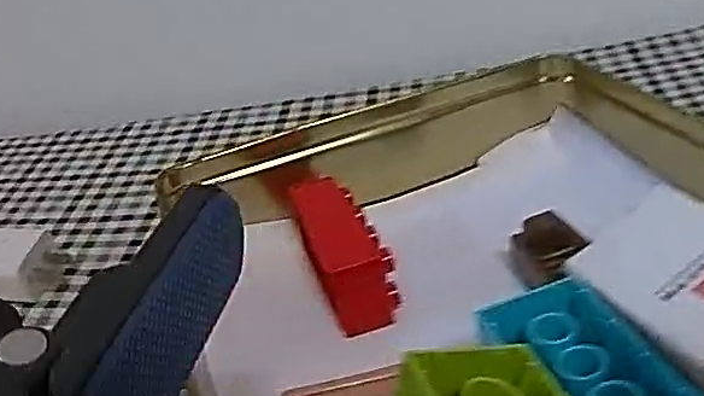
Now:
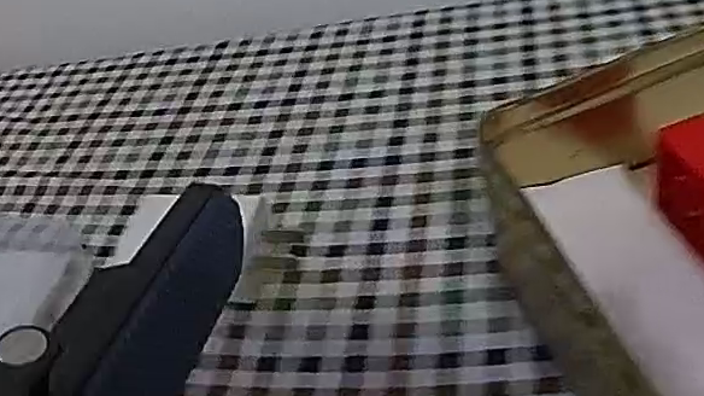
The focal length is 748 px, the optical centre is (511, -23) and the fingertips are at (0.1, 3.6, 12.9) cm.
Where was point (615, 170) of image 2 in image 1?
[285, 222]
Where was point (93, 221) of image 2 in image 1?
out of view
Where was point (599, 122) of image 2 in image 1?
[282, 182]
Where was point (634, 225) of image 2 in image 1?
[282, 262]
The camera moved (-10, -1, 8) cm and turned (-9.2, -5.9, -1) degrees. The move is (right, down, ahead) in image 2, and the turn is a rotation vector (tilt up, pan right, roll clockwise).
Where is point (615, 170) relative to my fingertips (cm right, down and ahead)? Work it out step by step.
In image 1: (285, 222)
Lens distortion: too large to triangulate
Depth by eye ≈ 24.0 cm
Right of the camera ≈ 3.4 cm
Down from the camera ≈ 6.4 cm
From the fingertips = (right, down, depth) - fingertips = (3.4, 6.4, 24.0) - (0.1, 3.6, 12.9) = (3.3, 2.8, 11.1) cm
If I closed now, would that point be between the fingertips? no
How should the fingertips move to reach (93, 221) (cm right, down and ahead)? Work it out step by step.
In image 1: out of view, so can't triangulate
Depth by eye ≈ 26.1 cm
Right of the camera ≈ -17.2 cm
Down from the camera ≈ 10.0 cm
From the fingertips = (right, down, depth) - fingertips = (-17.2, 10.0, 26.1) - (0.1, 3.6, 12.9) = (-17.3, 6.4, 13.2) cm
If I closed now, would that point be between the fingertips? no
